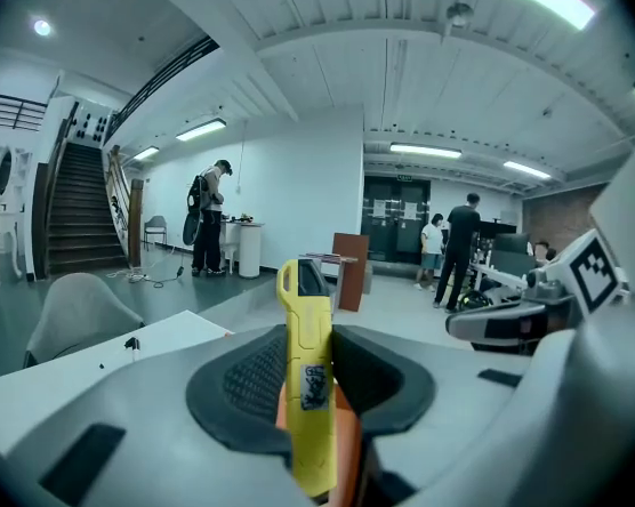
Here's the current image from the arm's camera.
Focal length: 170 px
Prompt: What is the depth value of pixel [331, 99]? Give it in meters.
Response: Looks like 1.991 meters.

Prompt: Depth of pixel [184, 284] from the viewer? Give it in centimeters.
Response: Depth: 173.2 centimeters.

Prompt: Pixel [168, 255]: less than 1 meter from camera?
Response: Nope.

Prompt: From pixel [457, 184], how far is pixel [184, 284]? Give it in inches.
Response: About 248.7 inches apart.

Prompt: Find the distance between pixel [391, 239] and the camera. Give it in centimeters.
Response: It's 464.3 centimeters away.

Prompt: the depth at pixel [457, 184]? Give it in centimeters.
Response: 386.1 centimeters.

